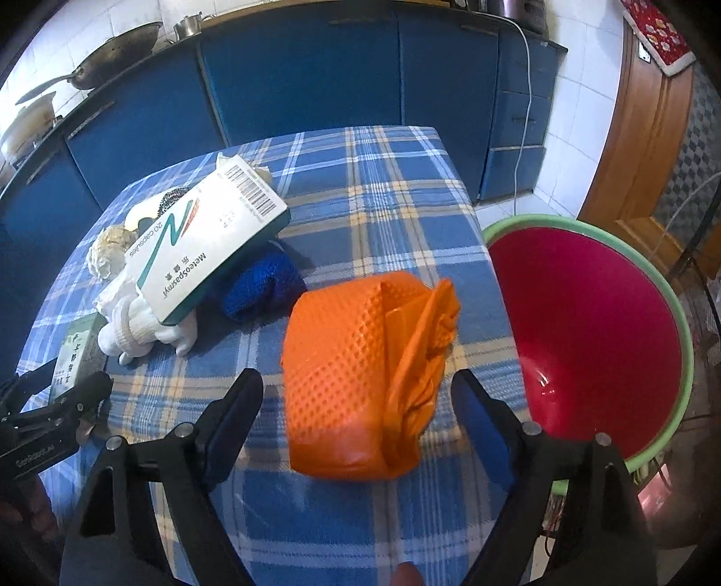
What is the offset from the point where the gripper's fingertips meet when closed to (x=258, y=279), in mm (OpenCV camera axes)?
(-50, -46, 1)

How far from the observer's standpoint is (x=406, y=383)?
0.086m

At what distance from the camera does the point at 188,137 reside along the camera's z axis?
467 mm

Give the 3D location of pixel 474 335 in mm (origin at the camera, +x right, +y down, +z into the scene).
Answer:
(60, 19, 131)

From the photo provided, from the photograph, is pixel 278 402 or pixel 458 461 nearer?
pixel 458 461

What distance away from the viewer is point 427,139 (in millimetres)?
282

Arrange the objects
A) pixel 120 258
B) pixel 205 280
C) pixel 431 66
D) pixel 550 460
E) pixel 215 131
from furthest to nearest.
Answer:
1. pixel 431 66
2. pixel 215 131
3. pixel 120 258
4. pixel 205 280
5. pixel 550 460

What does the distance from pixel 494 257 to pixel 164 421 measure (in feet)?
0.910

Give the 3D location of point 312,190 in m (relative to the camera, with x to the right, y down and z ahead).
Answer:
(-0.040, -0.095, 0.229)

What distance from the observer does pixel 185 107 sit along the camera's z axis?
40.9 centimetres

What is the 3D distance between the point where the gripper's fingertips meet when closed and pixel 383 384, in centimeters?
5.0

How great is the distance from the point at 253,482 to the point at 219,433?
0.052 metres

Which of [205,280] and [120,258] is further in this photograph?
[120,258]

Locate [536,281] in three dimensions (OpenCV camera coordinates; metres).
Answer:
(0.205, -0.019, 0.270)

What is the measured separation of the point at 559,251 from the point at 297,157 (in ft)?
1.003

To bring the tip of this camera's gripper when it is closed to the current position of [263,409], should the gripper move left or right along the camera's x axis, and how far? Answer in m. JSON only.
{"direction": "left", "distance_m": 0.046}

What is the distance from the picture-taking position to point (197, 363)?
5.48 inches

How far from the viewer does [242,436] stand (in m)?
0.084

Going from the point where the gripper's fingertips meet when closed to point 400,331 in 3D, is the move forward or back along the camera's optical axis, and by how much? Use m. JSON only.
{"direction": "back", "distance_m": 0.036}

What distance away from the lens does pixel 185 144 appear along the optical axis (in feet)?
1.562

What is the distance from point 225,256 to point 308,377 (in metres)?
0.075

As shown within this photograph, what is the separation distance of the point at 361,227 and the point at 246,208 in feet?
0.283

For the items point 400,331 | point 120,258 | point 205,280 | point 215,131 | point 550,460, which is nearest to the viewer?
point 550,460

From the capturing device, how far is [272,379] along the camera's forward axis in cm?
13.0

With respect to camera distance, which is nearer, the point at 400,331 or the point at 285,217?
the point at 400,331

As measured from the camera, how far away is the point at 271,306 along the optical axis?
143 mm

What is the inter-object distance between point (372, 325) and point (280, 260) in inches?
2.96
